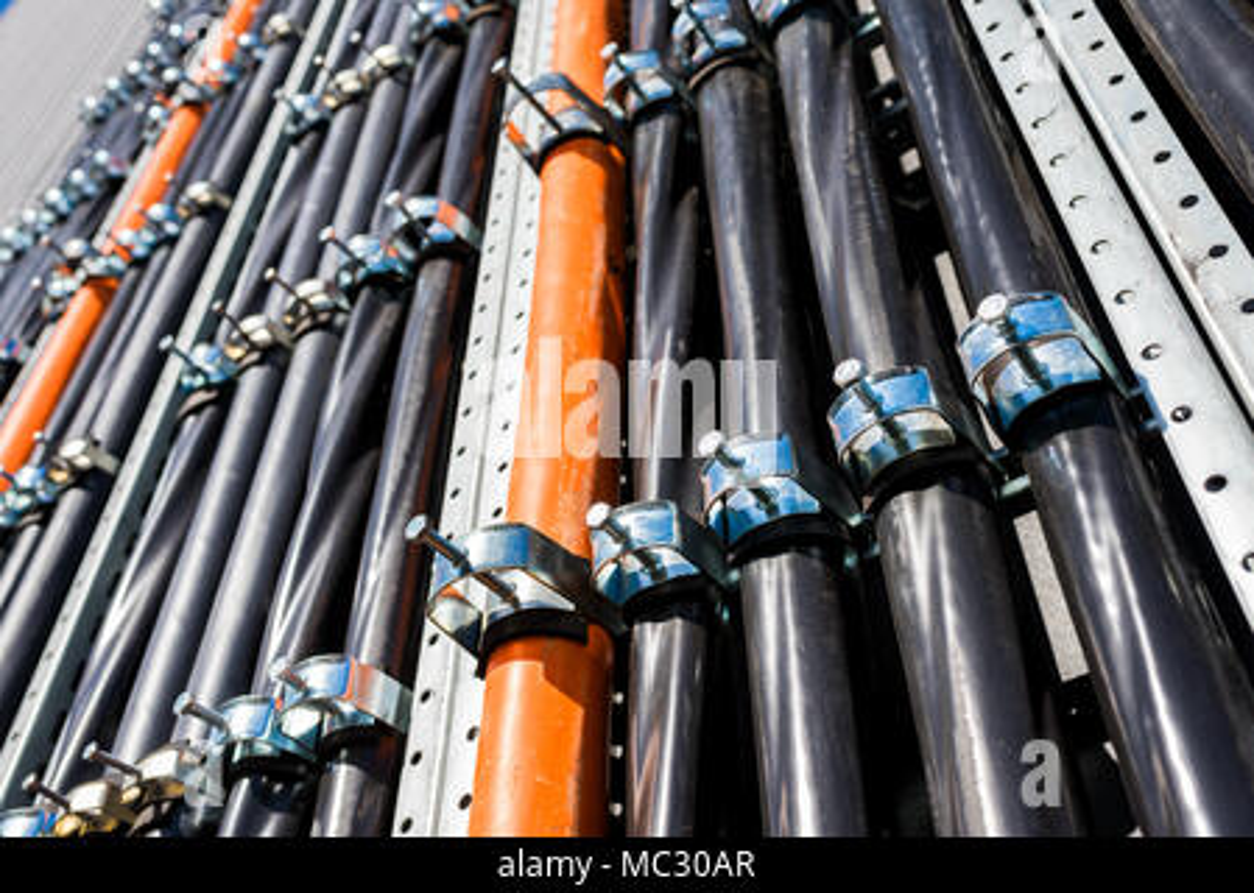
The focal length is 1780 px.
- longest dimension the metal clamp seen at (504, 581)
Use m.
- Around 0.095 meters.
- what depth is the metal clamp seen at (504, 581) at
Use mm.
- Around 771 millimeters.
